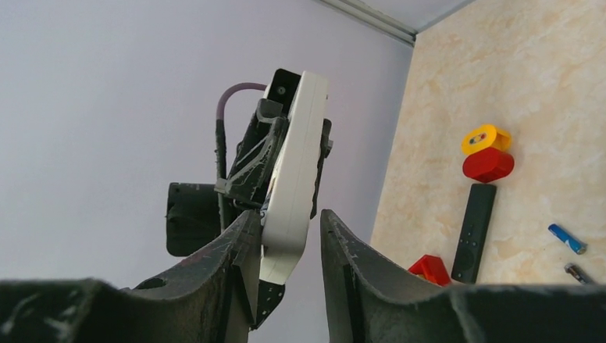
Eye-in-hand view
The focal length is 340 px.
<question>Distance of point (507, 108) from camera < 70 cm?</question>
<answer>Yes</answer>
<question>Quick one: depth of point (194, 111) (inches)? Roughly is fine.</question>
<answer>27</answer>
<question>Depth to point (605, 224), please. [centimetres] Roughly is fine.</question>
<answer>36</answer>
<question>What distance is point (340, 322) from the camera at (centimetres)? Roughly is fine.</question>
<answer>8</answer>
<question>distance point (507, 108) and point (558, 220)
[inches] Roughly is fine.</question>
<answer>8</answer>
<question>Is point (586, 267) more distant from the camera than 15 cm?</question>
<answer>Yes</answer>
